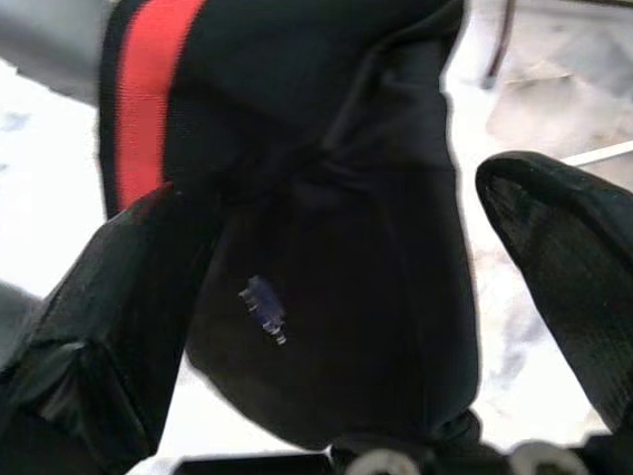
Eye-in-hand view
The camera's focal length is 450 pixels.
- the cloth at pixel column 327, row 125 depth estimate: 0.11 meters
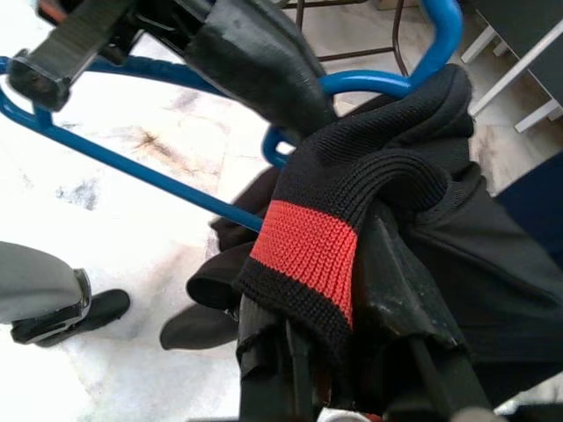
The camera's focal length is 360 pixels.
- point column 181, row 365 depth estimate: 0.74 meters
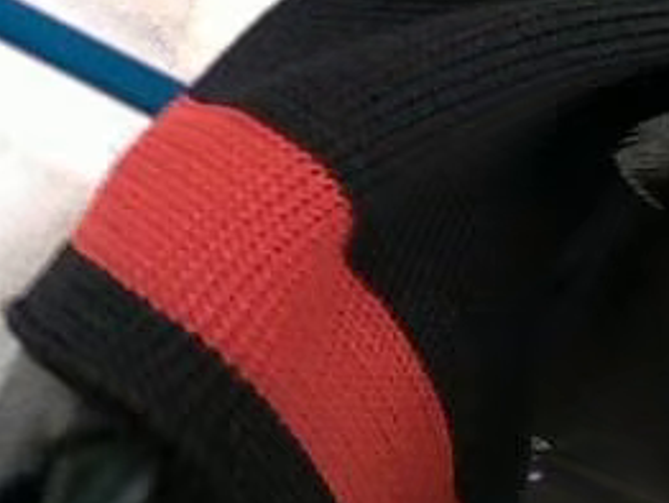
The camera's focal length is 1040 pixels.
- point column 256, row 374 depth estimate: 0.06 meters
